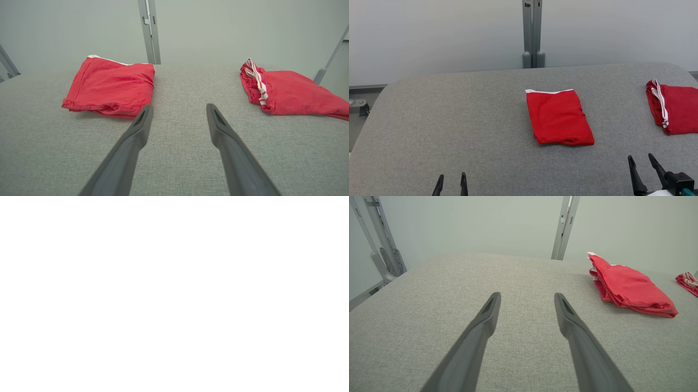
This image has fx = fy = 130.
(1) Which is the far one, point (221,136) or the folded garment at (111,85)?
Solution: The folded garment at (111,85).
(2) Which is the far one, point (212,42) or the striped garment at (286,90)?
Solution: Point (212,42).
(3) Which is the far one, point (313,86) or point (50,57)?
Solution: Point (50,57).
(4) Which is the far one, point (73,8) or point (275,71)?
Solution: Point (73,8).
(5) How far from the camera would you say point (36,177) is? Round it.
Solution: 18 cm.
